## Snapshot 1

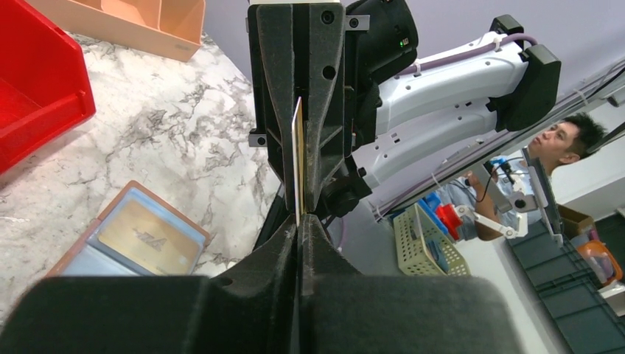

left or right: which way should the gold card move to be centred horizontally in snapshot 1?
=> Right.
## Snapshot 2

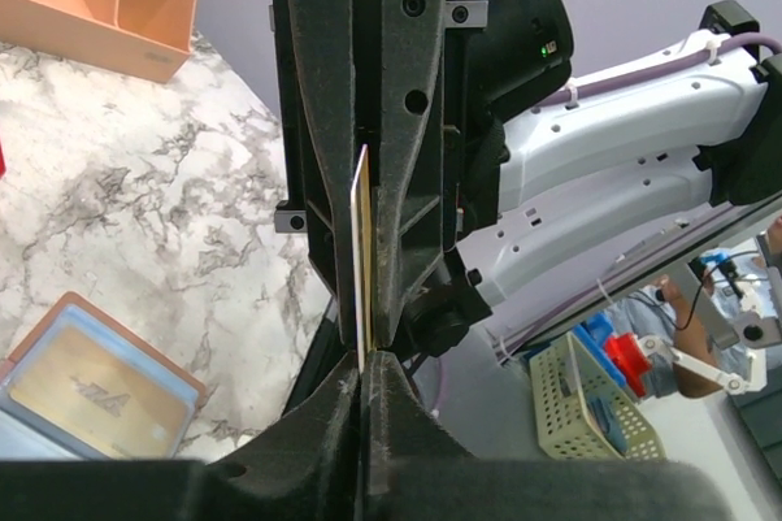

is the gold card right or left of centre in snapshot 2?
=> Left.
